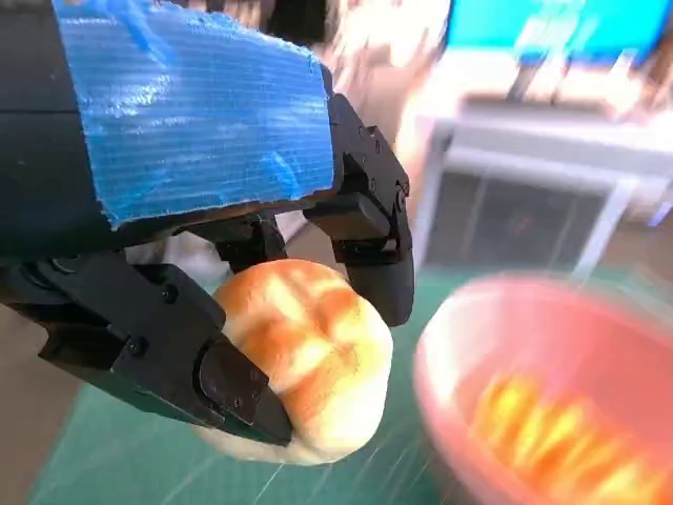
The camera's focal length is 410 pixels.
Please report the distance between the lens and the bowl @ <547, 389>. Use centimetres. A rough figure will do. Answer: 30cm.
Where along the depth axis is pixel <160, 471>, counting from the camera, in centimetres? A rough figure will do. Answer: 26cm.
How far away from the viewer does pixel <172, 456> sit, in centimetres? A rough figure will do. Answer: 27cm.
